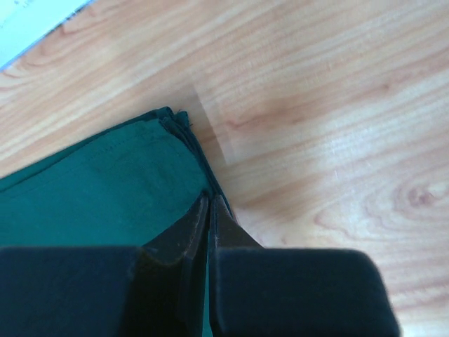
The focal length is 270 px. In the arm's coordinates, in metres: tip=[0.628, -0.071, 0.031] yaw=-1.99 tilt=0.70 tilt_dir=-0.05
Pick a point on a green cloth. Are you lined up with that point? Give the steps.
Green cloth: pixel (114, 189)
Spot straight below the gripper: (213, 200)
Error right in the image: about -0.058 m
Error up in the image: about 0.003 m
Image right, in the arm's axes = (cos(yaw), sin(yaw)) = (cos(-1.99), sin(-1.99)) = (-0.407, -0.913)
Image up, in the arm's axes = (-sin(yaw), cos(yaw)) = (0.913, -0.407)
Move = error right * image right + error up * image up = -0.058 * (-0.407, -0.913) + 0.003 * (0.913, -0.407) = (0.026, 0.052) m
Target = tip + move = (0.628, -0.071) + (0.026, 0.052) = (0.654, -0.019) m
Length of the move = sqrt(0.026^2 + 0.052^2) = 0.058 m
Lined up (within 0.02 m)? 0.058 >= 0.02, so no
